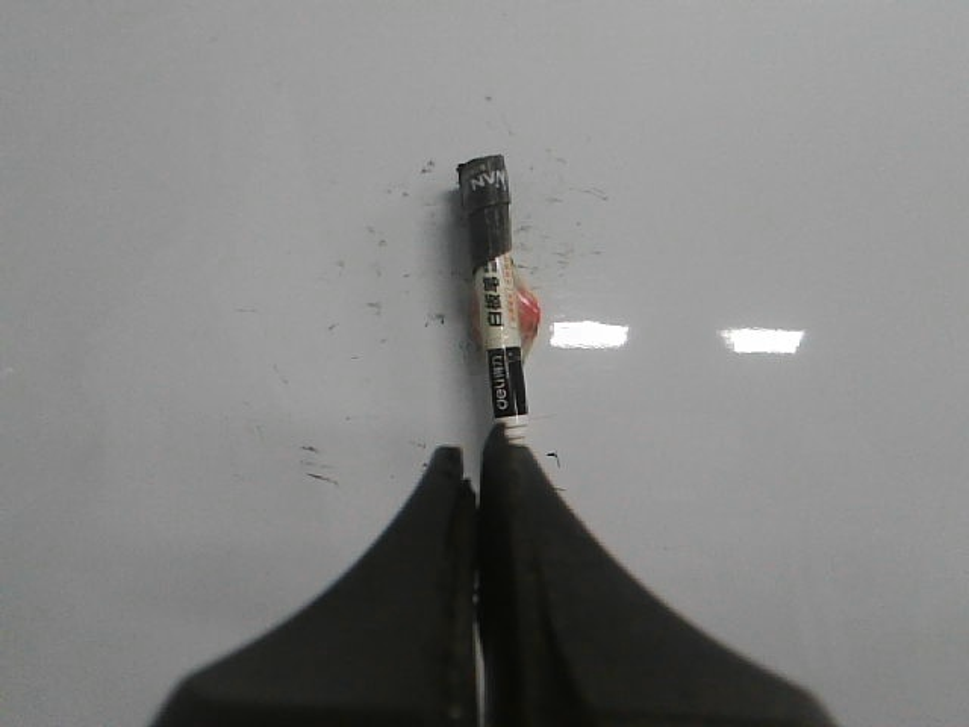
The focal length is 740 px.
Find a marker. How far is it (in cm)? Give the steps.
Position in the image: (482, 177)
Endpoints: (477, 303), (516, 298)
Apparent size = sqrt((516 - 477)**2 + (303 - 298)**2) = 39 px
Physical size ~ 1.6 cm
Distance = focal length * physical size / apparent size = 740 * 1.6 / 39 = 30.4 cm
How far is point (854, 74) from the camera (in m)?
0.331
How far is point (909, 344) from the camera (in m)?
0.319
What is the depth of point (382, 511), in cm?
31.9
